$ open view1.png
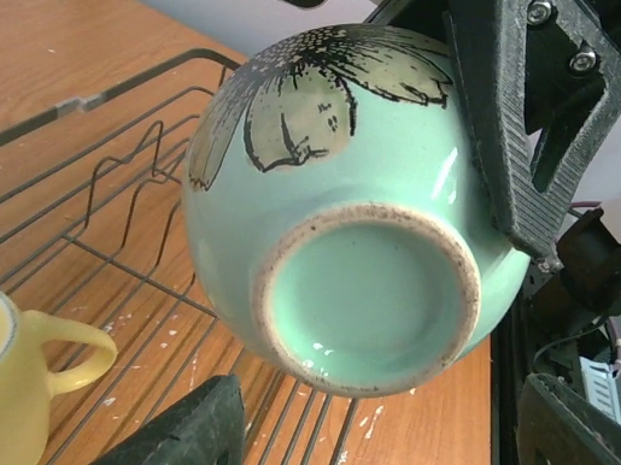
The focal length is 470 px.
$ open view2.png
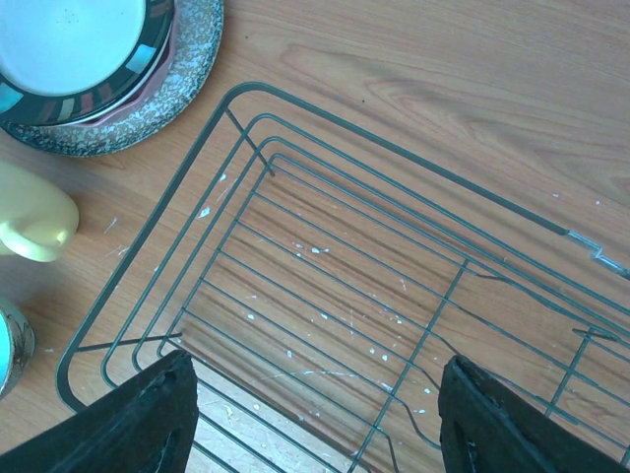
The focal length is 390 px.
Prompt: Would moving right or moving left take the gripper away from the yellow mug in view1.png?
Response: right

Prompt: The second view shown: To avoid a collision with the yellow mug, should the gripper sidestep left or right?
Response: right

